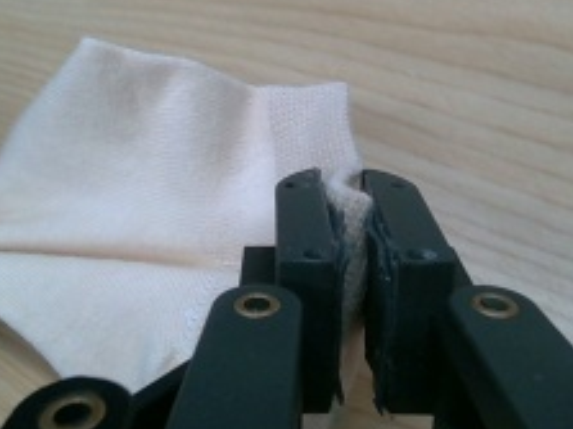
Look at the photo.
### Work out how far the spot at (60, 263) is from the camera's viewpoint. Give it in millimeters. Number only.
112

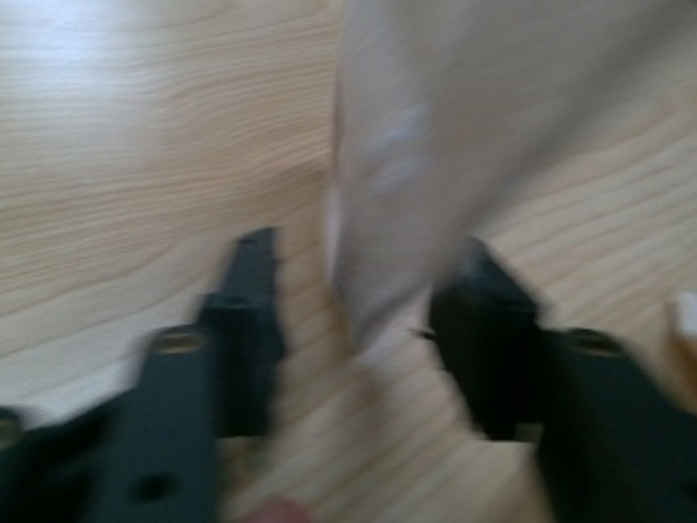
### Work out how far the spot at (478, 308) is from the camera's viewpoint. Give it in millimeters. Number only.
78

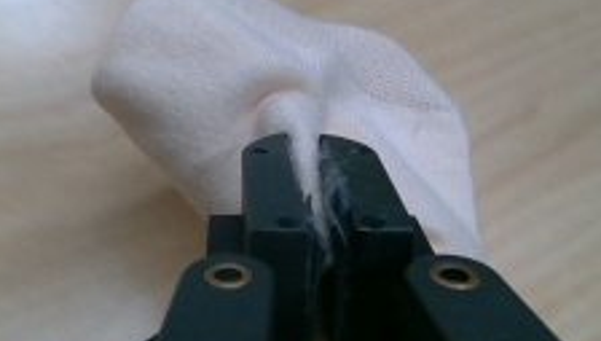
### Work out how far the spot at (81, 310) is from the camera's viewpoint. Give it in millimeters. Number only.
130

